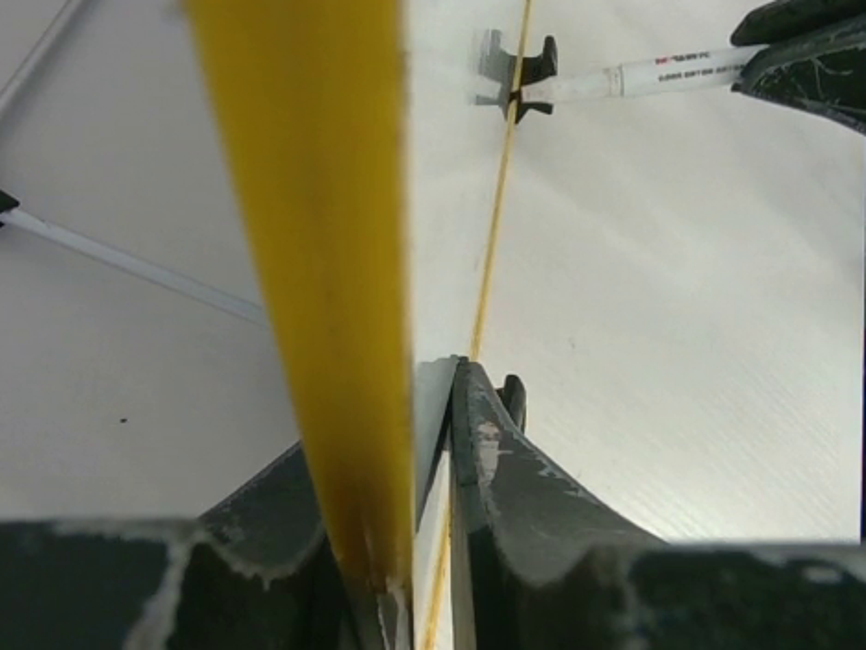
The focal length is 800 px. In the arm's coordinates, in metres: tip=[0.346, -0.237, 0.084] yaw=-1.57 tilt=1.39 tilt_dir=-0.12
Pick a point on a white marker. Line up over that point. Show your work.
White marker: pixel (695, 71)
Where the gripper would land: (251, 463)
Gap right in the picture ≈ 0.087 m
Gap up in the picture ≈ 0.103 m
Picture right, in the arm's axes = (cos(yaw), sin(yaw)) = (cos(-1.57), sin(-1.57)) = (0.001, -1.000)
Picture up, in the arm's axes = (-sin(yaw), cos(yaw)) = (1.000, 0.001)
Move = gap right × picture right + gap up × picture up = 0.087 × (0.001, -1.000) + 0.103 × (1.000, 0.001) = (0.103, -0.087) m
Goal = tip + move = (0.346, -0.237) + (0.103, -0.087) = (0.449, -0.324) m
Distance to move = √(0.103² + (-0.087)²) = 0.135 m
Already lined up (within 0.02 m)? 0.135 ≥ 0.02, so no
